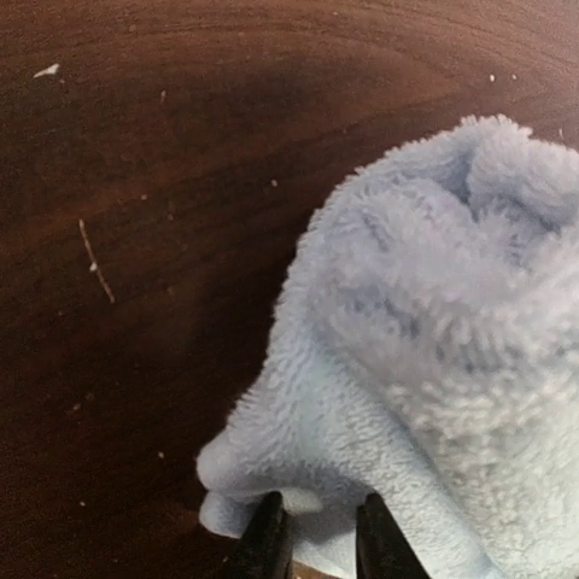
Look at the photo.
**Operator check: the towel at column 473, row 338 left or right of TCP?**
Right for the towel at column 473, row 338.

